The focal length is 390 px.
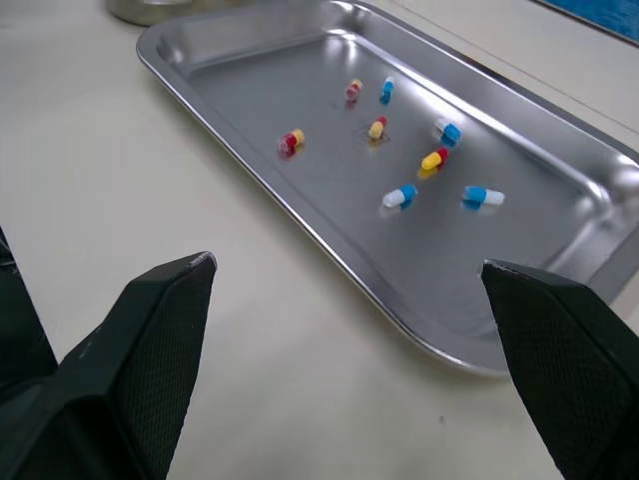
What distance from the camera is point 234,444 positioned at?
129mm

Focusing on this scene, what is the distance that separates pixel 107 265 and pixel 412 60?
0.273m

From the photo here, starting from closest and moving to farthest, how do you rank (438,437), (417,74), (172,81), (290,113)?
1. (438,437)
2. (172,81)
3. (290,113)
4. (417,74)

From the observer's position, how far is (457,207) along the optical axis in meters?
0.220

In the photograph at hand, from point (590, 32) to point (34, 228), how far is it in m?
0.562

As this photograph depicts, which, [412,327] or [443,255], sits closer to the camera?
[412,327]

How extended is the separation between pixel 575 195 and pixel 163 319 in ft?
0.851

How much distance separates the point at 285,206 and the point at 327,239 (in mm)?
26

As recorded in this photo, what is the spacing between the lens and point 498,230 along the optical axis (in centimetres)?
21.2

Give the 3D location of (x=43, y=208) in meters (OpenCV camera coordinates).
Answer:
(-0.131, -0.016, 0.185)

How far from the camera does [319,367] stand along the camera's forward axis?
15.0 cm

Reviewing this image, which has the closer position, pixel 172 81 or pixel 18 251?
pixel 18 251

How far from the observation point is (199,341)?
89 mm

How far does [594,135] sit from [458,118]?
0.086 meters

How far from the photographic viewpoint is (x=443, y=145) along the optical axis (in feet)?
0.845

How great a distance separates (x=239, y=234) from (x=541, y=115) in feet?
0.722

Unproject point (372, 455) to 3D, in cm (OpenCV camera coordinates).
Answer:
(1.9, 7.3, 13.2)

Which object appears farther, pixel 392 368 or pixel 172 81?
pixel 172 81

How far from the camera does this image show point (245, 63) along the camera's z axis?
0.950 ft

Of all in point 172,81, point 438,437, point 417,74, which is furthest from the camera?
point 417,74

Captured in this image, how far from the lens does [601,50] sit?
40.6 cm

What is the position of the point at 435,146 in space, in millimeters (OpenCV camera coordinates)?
(78, -63, 256)

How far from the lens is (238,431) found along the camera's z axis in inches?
5.19
